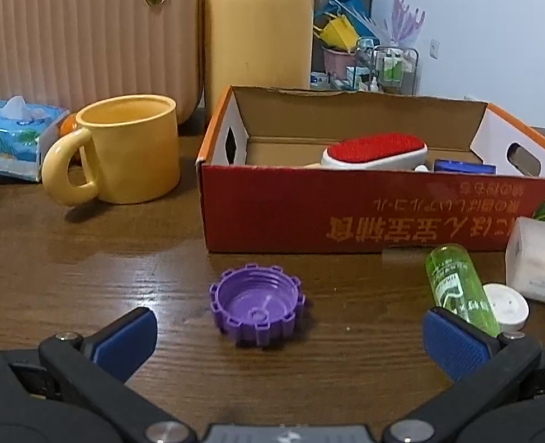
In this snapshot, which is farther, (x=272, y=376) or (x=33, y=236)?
(x=33, y=236)

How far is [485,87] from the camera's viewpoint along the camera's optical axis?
1334 millimetres

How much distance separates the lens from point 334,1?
2.42 meters

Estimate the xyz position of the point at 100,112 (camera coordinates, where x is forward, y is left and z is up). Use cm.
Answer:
(38.0, 17.1, 10.6)

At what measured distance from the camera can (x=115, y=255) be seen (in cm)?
29.8

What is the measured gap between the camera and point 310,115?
47.5 centimetres

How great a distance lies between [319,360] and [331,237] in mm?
100

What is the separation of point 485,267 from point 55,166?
349 mm

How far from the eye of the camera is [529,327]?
235 mm

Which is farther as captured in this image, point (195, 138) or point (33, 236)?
point (195, 138)

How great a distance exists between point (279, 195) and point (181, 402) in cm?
14.5

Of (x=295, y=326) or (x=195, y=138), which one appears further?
(x=195, y=138)

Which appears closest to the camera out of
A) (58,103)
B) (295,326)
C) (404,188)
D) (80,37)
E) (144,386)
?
(144,386)

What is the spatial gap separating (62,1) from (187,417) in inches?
18.15

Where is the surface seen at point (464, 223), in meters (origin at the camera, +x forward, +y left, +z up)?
(0.291, -0.143, -0.002)

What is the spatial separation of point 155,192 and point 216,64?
0.20 metres

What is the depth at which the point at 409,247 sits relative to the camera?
0.30 m

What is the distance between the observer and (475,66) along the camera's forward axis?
1.39m

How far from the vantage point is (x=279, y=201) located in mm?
279

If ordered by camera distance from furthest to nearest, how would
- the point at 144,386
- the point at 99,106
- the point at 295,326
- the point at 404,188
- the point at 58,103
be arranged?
the point at 58,103
the point at 99,106
the point at 404,188
the point at 295,326
the point at 144,386

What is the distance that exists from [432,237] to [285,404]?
172 mm

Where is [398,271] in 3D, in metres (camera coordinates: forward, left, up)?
(0.290, -0.090, -0.037)

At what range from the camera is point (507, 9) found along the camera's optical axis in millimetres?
1122
